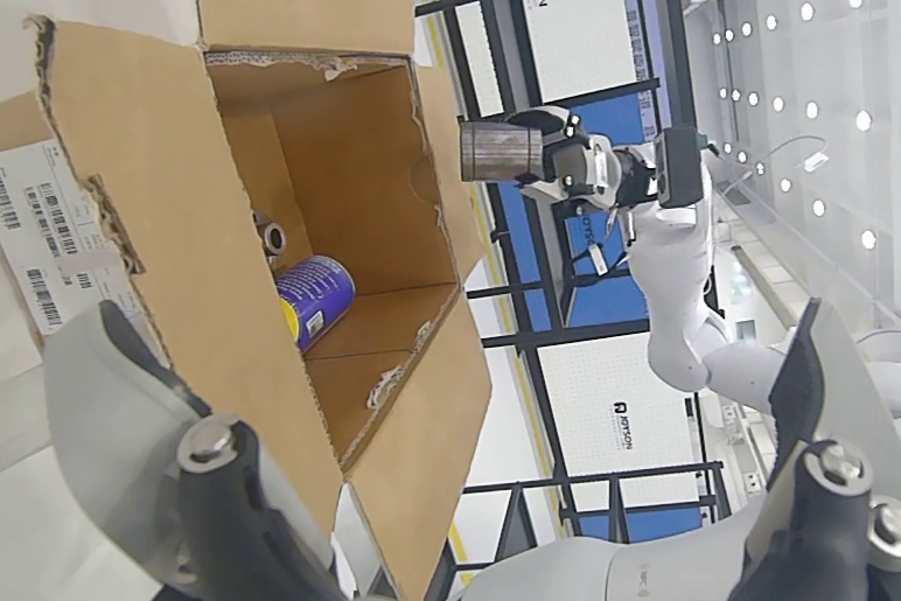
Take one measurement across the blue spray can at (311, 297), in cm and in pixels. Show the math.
Real size ≈ 6.0 cm
Edge pixels: (286, 270), (335, 322)
Size in the image = √((335 - 286)² + (322 - 270)²) = 71 px
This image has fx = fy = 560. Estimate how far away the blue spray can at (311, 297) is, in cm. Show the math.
Distance = focal length × real size / size in the image = 560 × 6.0 / 71 = 47.3 cm
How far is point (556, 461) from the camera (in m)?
3.989
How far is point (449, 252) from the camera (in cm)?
57.5
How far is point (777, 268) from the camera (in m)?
6.130
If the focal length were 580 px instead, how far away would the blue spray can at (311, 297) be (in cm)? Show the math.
Distance = focal length × real size / size in the image = 580 × 6.0 / 71 = 49.0 cm
